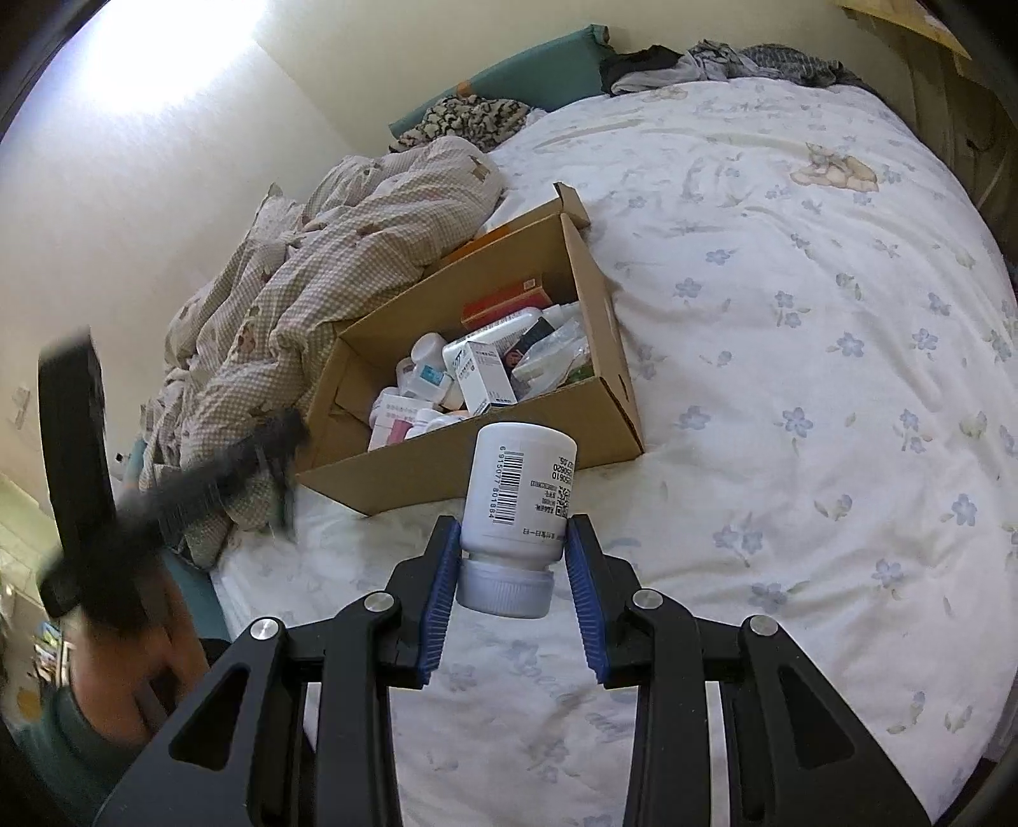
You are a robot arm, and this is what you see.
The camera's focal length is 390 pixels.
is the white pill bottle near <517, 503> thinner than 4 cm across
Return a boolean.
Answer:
True
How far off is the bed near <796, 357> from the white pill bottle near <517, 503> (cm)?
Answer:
24.3 cm
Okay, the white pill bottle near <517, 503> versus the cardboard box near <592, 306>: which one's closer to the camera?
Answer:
The white pill bottle
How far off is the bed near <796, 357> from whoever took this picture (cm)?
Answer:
22.3 cm
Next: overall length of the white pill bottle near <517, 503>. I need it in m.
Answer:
0.056 m
